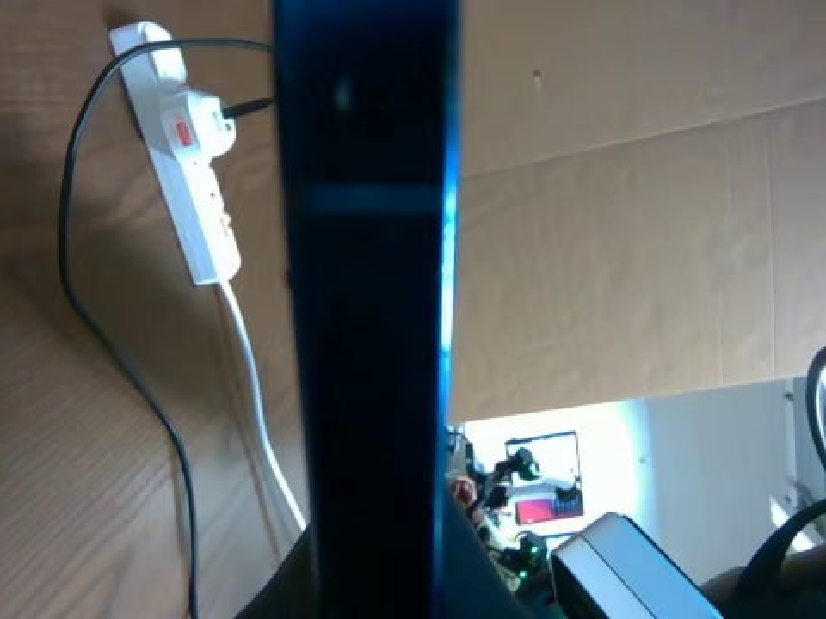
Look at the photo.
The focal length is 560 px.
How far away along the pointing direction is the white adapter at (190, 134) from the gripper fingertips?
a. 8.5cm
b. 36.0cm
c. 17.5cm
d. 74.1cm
b
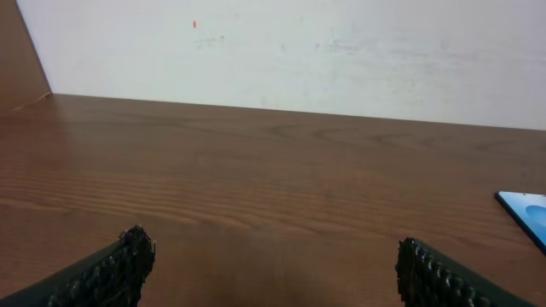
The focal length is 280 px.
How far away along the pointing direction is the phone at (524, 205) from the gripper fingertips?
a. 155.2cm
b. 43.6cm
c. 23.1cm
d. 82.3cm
c
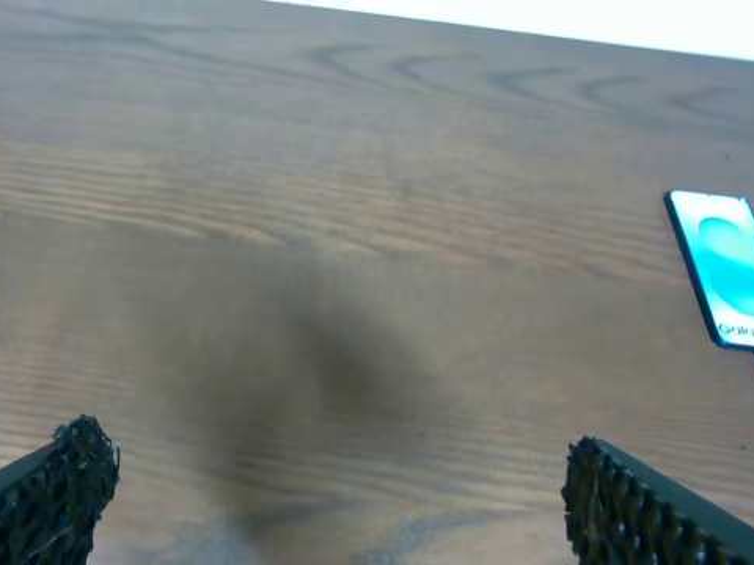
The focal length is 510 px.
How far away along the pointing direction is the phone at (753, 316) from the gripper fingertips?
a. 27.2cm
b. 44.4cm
a
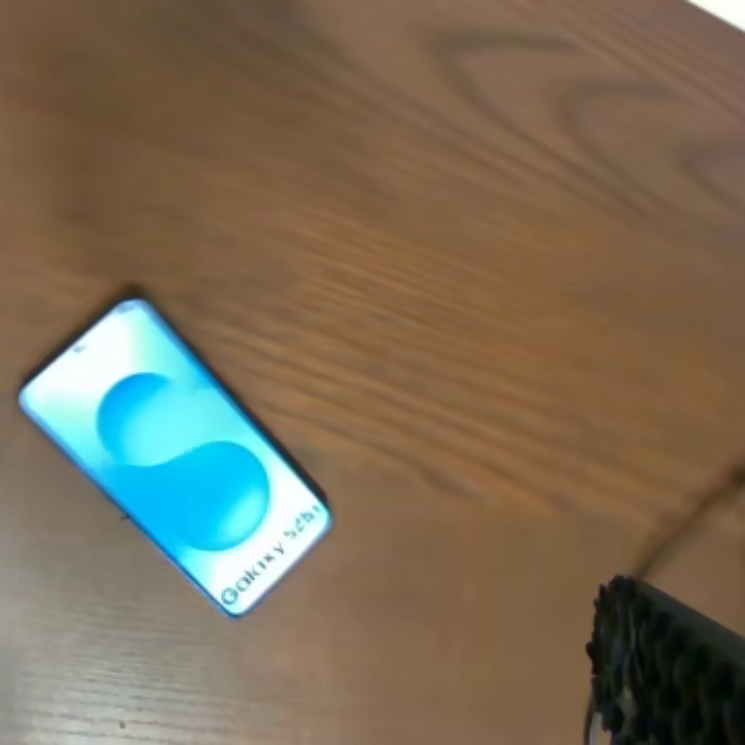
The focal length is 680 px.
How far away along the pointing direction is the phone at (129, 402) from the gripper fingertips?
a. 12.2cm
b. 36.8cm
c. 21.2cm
c
